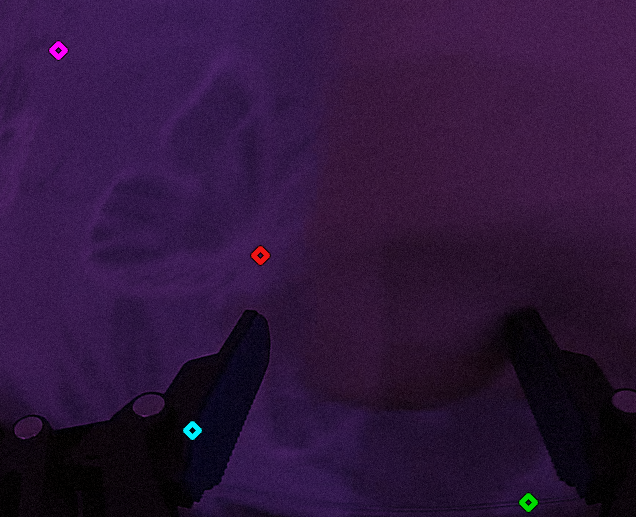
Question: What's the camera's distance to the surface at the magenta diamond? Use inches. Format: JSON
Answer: {"result_in": 7.7}

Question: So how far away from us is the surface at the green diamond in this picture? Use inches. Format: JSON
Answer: {"result_in": 6.7}

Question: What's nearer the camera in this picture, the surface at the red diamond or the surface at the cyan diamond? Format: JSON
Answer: {"result": "surface at the cyan diamond"}

